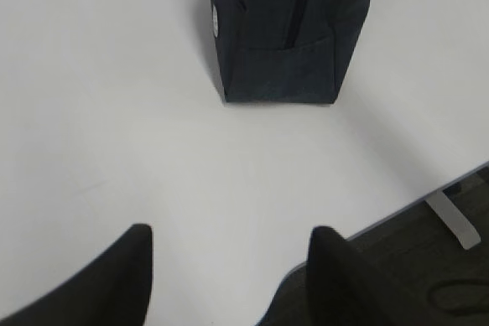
hand lateral shift for the lunch bag at (289,39) ... right by 2.4 inches
axial distance tip to the lunch bag at (289,39) ... 11.7 inches
